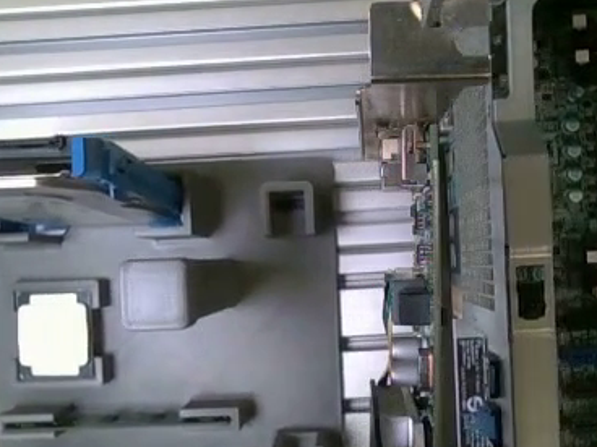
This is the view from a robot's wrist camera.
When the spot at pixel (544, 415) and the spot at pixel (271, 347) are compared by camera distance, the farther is the spot at pixel (271, 347).
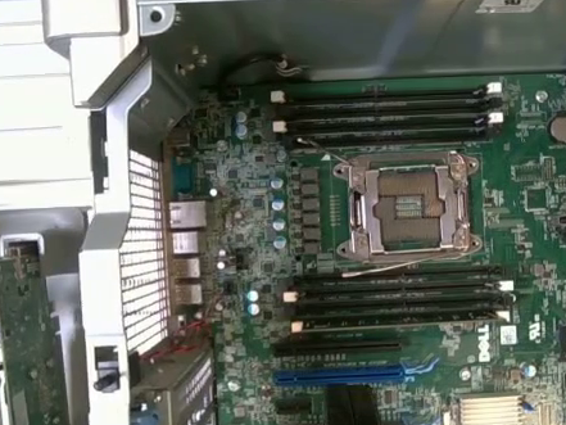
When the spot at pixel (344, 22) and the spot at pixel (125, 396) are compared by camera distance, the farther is the spot at pixel (344, 22).
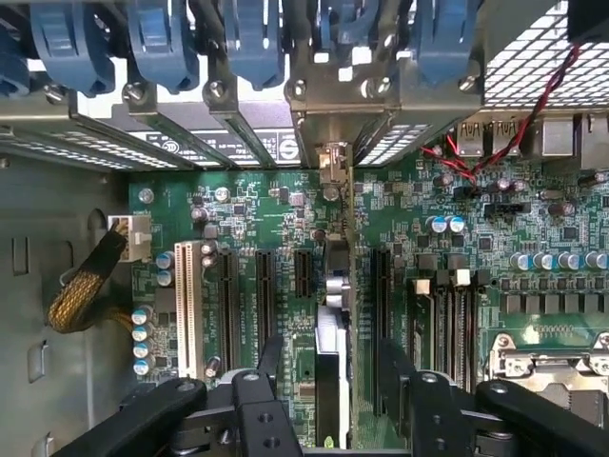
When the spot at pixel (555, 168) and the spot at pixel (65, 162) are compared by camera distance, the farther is the spot at pixel (555, 168).
